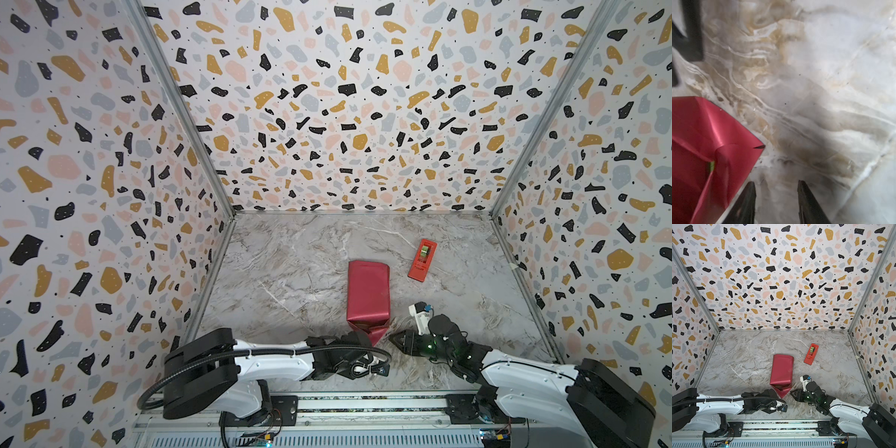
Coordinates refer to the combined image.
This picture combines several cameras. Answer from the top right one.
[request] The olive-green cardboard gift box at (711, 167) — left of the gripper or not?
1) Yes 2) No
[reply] 1
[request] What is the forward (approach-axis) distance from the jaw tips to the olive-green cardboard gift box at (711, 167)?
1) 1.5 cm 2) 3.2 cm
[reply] 2
